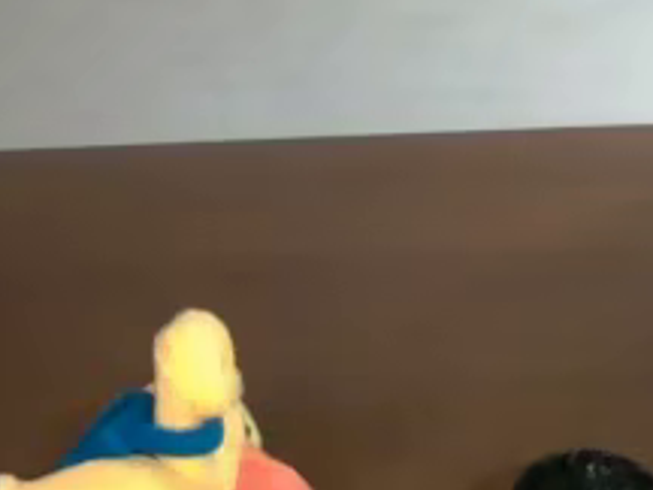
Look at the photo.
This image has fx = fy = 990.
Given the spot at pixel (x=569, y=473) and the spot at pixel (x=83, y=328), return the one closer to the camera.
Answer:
I'd say the spot at pixel (x=569, y=473).
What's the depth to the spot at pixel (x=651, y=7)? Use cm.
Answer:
The spot at pixel (x=651, y=7) sits about 56.7 centimetres away.
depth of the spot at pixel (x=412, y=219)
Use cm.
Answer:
That's 53.3 centimetres.
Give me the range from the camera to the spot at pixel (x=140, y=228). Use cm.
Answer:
56.4 centimetres, roughly.
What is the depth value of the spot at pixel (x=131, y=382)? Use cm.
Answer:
That's 43.4 centimetres.
